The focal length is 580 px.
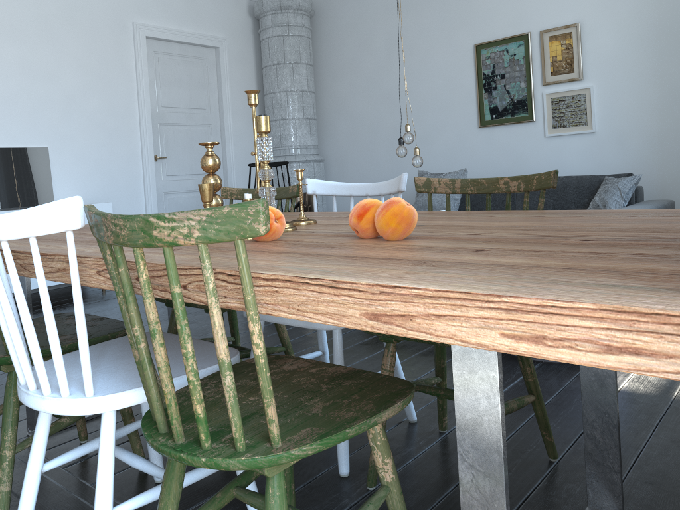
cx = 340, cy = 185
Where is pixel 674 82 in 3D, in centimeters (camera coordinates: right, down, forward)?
(266, -82, 465)

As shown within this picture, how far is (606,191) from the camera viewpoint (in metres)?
4.37

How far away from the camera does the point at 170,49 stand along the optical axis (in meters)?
6.18

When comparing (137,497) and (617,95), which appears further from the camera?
(617,95)

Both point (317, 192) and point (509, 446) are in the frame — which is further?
point (317, 192)

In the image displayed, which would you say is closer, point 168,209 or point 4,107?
point 4,107

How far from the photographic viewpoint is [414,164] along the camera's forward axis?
3768 mm

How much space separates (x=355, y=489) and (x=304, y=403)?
68 centimetres

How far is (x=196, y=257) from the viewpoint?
1067 mm

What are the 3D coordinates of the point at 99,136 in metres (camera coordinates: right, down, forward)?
(-2.26, -0.46, 5.48)

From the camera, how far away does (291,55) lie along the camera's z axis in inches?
261

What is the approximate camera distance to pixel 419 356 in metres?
2.66

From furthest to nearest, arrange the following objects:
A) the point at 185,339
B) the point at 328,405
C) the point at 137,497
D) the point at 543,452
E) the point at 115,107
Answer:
the point at 115,107 > the point at 543,452 > the point at 137,497 > the point at 328,405 > the point at 185,339

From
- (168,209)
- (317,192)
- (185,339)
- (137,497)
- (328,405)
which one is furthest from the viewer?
(168,209)

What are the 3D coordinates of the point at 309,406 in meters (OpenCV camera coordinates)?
(-0.05, 0.39, 1.04)

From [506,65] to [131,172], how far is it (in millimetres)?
3762

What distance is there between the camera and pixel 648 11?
4.74m

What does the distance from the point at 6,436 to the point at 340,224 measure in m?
1.01

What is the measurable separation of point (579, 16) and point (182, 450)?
514cm

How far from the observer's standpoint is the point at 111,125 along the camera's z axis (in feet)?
18.3

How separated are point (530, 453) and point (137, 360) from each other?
4.08 feet

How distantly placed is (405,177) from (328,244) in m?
0.80

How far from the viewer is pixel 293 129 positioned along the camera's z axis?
6657 millimetres
